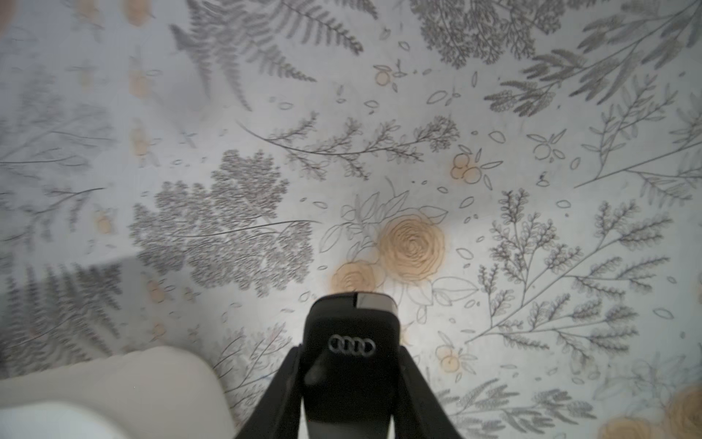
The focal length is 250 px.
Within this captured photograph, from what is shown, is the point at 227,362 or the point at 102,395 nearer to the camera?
the point at 102,395

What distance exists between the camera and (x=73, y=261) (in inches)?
7.21

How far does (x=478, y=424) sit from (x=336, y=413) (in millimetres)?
122

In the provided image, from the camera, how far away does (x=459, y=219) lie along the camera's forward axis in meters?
0.14

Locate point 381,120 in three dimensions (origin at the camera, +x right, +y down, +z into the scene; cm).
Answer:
(2.0, -5.4, 14.3)

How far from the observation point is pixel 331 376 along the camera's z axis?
82 millimetres

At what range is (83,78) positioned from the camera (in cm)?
16.7

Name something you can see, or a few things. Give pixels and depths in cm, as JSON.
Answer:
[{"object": "car key", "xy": [351, 376], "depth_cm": 8.1}]

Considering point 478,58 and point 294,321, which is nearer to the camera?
point 478,58

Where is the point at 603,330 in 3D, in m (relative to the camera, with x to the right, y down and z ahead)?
(0.145, 0.058, 0.139)

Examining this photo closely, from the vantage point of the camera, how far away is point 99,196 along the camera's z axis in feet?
0.57

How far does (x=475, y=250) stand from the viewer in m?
0.14

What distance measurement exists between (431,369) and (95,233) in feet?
0.82

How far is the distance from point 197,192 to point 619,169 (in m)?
0.25

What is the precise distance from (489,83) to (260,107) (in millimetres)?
132

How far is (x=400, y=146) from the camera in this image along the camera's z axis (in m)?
0.14

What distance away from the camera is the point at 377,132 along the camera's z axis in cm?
14.4
